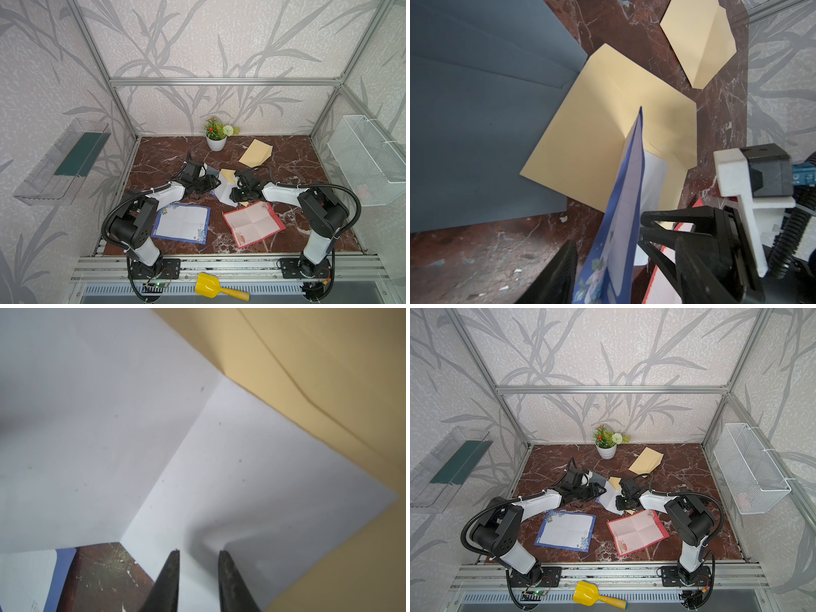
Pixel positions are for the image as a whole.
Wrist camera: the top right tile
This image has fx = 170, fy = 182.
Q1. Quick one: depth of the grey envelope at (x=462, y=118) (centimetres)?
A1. About 10.6 centimetres

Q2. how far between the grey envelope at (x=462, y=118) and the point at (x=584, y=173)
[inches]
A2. About 3.5 inches

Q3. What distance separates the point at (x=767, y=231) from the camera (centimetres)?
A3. About 13.2 centimetres

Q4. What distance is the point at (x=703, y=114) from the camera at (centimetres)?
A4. About 31.6 centimetres

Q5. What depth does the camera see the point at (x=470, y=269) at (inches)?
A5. About 4.4 inches

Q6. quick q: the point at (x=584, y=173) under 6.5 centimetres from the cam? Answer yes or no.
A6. No

